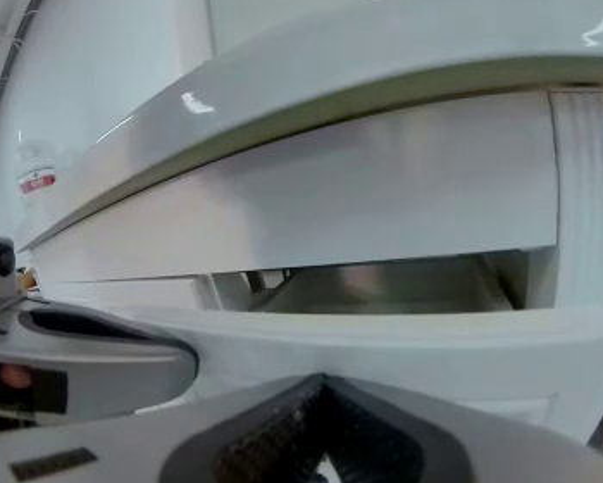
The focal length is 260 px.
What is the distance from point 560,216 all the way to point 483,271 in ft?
0.425

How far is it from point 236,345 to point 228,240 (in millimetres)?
95

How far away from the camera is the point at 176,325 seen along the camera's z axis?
137 mm

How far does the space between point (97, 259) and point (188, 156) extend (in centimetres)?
25.0

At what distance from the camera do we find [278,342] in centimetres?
11.5

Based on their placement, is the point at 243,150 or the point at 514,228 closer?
the point at 514,228

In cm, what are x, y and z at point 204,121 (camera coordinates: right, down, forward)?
(-5.5, -6.6, 13.7)

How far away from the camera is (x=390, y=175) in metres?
0.139

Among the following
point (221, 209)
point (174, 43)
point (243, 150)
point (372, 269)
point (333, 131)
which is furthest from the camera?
point (174, 43)

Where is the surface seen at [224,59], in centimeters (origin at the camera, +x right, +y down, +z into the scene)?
(-4.2, -9.4, 12.0)

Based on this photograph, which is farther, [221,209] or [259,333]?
[221,209]

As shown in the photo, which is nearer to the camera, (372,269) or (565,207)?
(565,207)

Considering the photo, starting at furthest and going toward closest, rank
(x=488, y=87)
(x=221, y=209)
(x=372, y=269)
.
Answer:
1. (x=372, y=269)
2. (x=221, y=209)
3. (x=488, y=87)

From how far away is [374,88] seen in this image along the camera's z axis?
0.343ft

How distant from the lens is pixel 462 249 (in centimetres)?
13.3

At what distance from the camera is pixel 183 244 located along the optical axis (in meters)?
0.221

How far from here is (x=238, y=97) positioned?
0.124 m

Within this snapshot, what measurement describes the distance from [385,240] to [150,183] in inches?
7.61

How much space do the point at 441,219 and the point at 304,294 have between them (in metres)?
0.224

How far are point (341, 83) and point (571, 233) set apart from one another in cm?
14.5

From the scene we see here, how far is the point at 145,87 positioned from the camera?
2.536ft

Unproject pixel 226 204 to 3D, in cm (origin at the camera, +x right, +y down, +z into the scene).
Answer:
(-5.5, -2.7, 18.9)

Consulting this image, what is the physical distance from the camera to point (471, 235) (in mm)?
129
